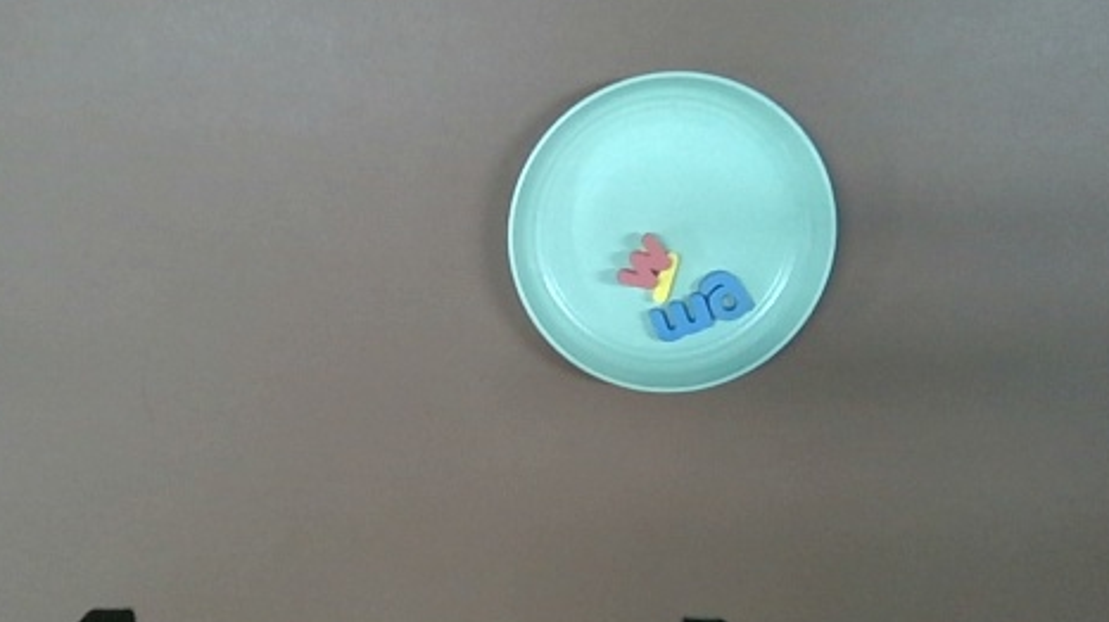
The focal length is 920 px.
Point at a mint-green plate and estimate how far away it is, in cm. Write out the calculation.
Position in the image: (689, 162)
Opposite edges: (509, 231), (834, 231)
Size in pixels = 834 - 509 = 325 px
Real size ≈ 19.9 cm
Distance from the camera = focal length * real size / size in pixels = 920 * 19.9 / 325 = 56.3 cm
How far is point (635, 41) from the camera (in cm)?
56.6
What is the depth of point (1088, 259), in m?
0.574
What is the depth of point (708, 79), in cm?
54.3
